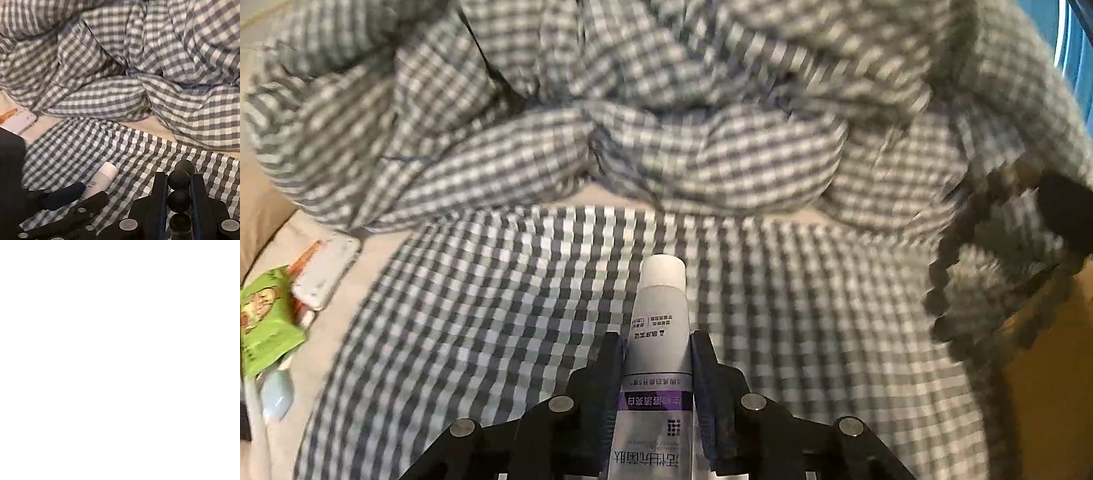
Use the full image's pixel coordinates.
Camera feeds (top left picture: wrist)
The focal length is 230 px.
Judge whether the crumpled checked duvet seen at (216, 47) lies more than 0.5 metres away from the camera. no
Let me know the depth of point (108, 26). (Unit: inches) 16.7 inches
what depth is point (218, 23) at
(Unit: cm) 26.2 centimetres
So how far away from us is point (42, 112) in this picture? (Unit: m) 0.587 metres
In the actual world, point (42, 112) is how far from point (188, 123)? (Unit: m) 0.381 metres
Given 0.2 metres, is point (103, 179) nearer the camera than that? no
